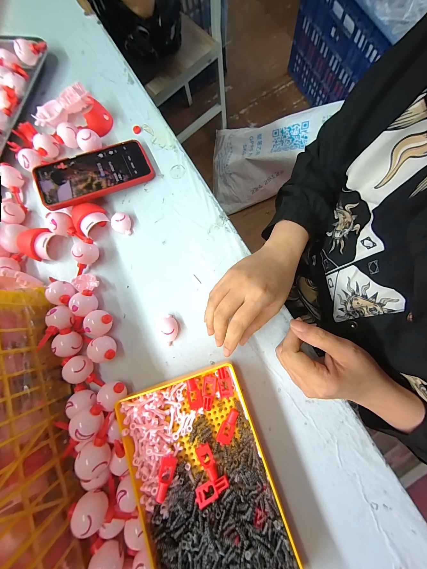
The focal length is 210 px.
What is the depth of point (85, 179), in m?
0.317
